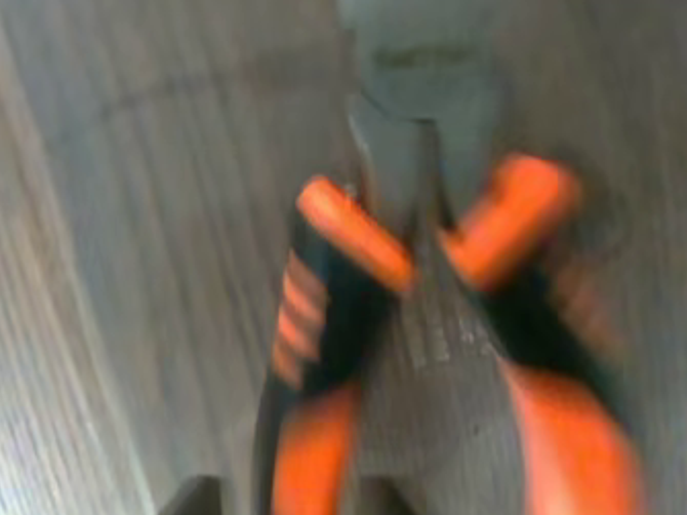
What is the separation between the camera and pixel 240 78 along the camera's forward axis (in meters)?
0.12

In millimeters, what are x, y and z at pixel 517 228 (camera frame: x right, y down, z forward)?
(32, -5, 125)

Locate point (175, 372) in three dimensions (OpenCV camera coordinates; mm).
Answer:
(-34, 23, 133)

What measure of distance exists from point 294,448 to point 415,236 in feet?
0.16

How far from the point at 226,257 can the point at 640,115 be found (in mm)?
80

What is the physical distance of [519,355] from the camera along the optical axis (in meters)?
0.13

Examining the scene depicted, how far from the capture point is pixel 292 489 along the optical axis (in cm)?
13.4

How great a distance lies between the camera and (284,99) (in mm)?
122

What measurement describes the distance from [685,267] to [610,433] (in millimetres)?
35

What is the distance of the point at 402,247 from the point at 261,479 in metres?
0.06

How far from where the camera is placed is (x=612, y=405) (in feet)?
0.44

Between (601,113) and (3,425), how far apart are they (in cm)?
13.4

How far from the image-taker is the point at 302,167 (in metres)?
0.12

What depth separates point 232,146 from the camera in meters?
0.12

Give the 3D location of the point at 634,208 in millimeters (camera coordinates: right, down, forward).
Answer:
(53, -9, 126)

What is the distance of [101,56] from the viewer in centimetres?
12.0

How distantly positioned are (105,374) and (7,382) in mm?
22

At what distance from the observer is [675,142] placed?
0.405 feet
